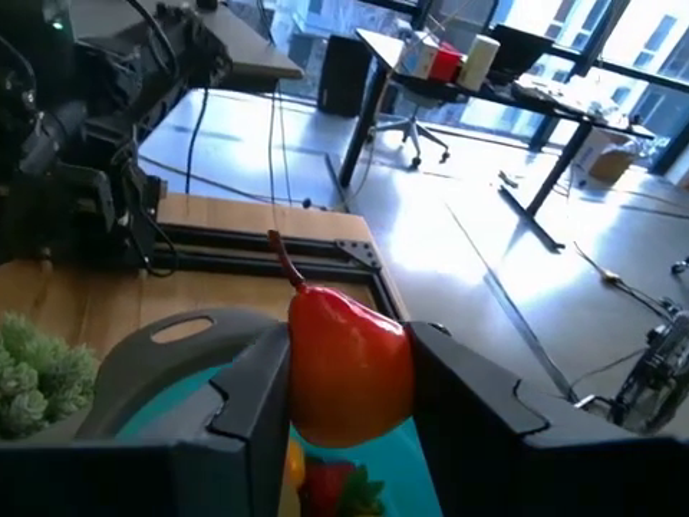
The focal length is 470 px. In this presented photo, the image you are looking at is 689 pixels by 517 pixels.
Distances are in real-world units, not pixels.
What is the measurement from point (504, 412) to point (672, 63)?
5.504 metres

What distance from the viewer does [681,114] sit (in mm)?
4694

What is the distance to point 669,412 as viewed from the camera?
5.574 feet

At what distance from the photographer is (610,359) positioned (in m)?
2.256

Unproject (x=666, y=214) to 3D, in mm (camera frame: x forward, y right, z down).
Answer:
(4188, 2759, -376)

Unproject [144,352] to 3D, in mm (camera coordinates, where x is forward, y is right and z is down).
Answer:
(215, -96, 45)

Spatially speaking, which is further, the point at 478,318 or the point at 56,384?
the point at 478,318

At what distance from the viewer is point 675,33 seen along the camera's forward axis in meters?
4.224

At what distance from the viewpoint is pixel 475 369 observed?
8.0cm

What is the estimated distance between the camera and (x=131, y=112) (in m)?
0.482

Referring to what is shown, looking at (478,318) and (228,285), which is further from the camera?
(478,318)

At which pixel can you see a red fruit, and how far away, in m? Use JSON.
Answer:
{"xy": [342, 358], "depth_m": 0.090}

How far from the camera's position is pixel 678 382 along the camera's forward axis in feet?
5.279

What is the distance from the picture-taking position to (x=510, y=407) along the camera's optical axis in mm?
68

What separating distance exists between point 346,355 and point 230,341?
0.163 meters

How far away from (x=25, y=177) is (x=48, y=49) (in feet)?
0.360

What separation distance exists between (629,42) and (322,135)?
2.914 metres

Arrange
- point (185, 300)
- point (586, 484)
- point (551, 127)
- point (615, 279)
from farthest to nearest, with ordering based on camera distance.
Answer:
point (551, 127) → point (615, 279) → point (185, 300) → point (586, 484)
